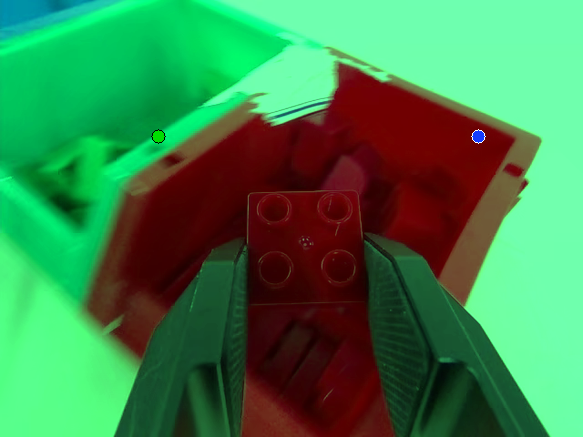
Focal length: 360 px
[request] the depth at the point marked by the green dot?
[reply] 147 mm
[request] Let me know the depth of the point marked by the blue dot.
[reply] 182 mm
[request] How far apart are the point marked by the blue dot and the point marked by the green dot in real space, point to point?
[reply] 154 mm
